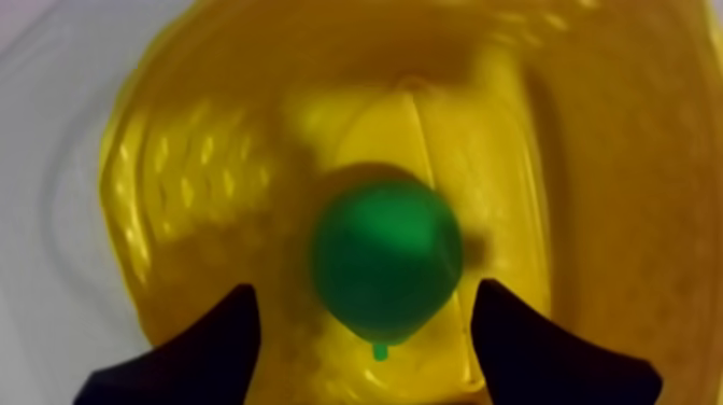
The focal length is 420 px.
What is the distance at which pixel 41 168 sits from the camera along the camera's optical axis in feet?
0.918

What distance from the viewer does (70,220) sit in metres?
0.279

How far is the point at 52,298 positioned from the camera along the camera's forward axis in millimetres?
304

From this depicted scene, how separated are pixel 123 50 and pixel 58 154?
0.358 ft

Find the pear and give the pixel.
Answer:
(388,259)

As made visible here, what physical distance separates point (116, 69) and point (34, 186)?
0.483 feet

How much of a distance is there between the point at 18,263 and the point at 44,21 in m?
0.235

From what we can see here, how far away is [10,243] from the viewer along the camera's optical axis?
1.017 feet

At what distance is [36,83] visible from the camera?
0.877 ft

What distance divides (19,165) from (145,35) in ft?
0.639

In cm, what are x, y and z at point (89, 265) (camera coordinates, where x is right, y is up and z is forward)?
(-21.9, -4.8, 28.2)

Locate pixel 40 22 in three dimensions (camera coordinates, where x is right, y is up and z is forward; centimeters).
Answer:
(-27.5, 15.7, 25.1)

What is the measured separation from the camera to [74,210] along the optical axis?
0.908ft

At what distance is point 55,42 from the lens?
25.5 cm

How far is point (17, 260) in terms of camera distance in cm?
31.0
